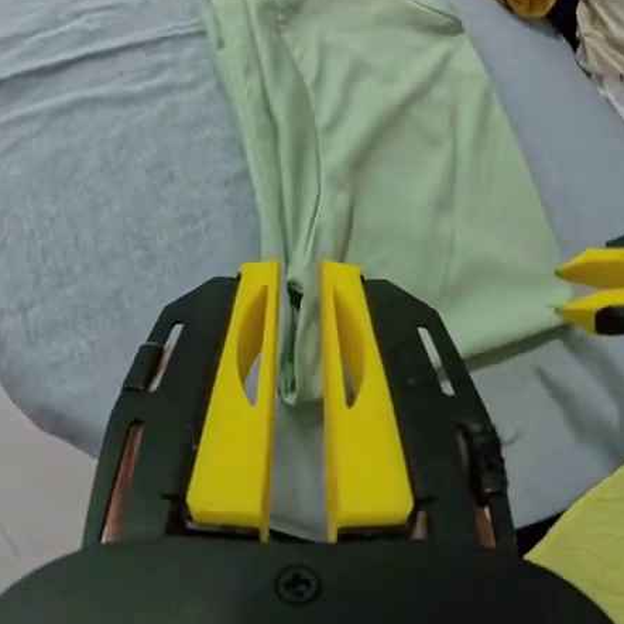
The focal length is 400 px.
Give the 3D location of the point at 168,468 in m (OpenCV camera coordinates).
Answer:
(-0.026, 0.029, 0.068)

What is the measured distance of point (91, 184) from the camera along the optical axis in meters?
0.226

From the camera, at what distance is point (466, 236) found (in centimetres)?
31.9

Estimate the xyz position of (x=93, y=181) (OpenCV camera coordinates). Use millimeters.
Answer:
(-143, -83, 227)

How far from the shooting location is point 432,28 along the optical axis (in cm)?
37.8

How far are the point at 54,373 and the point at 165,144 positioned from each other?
0.168m

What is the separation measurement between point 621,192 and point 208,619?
0.715 meters

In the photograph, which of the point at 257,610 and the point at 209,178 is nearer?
the point at 257,610

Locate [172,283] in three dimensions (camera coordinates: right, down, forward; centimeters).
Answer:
(-8.5, -1.7, 23.3)

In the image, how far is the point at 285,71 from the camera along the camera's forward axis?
0.924 feet

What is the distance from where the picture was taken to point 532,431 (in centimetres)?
30.9

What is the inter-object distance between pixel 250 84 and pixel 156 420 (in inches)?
10.55

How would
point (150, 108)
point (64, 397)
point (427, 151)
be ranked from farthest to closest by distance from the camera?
point (427, 151)
point (150, 108)
point (64, 397)

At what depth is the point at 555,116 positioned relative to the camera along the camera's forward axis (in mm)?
461

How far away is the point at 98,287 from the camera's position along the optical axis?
0.706 feet

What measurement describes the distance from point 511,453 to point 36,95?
464 millimetres

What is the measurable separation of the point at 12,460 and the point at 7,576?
1.116 feet

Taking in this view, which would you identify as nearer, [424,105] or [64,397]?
[64,397]

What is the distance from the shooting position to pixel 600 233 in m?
0.421

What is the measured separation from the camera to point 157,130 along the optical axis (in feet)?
0.823

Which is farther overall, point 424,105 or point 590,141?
point 590,141

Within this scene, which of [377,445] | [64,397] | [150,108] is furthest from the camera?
[150,108]

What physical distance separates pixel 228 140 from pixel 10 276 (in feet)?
0.576
